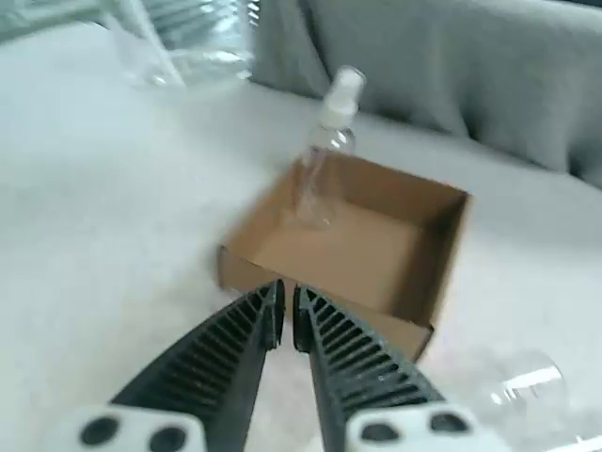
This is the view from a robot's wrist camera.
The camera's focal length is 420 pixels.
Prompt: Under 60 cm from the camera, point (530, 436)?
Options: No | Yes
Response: Yes

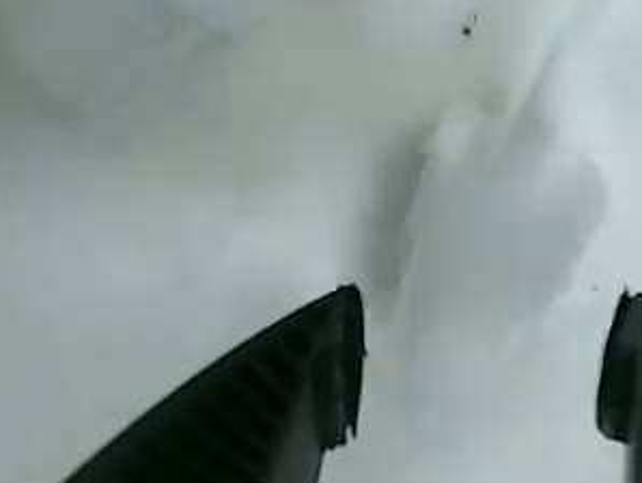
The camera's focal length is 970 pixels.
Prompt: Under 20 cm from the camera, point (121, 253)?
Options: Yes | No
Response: Yes

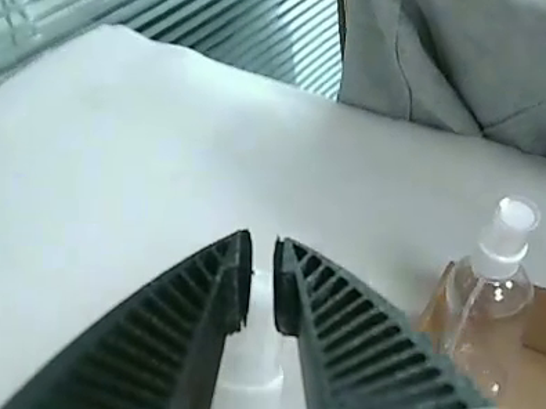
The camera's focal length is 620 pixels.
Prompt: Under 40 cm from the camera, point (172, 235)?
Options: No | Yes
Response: No

